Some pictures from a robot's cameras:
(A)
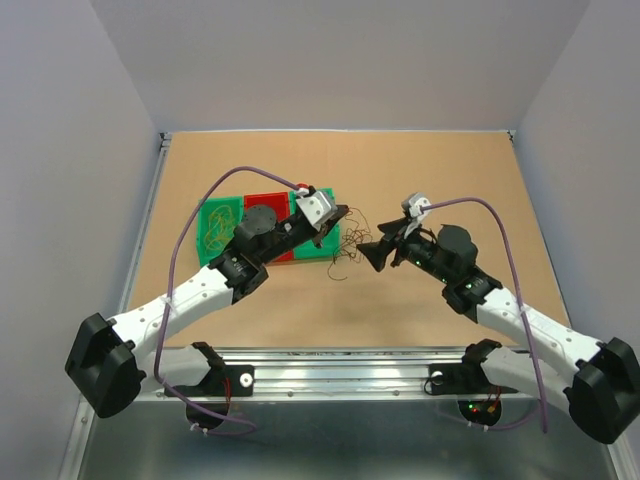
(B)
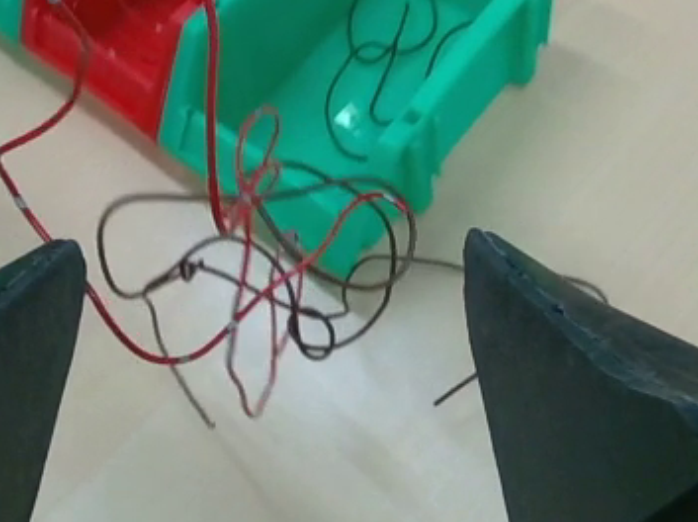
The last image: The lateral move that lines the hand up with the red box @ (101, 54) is 4 inches left.
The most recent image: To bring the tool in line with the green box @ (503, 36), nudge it right.
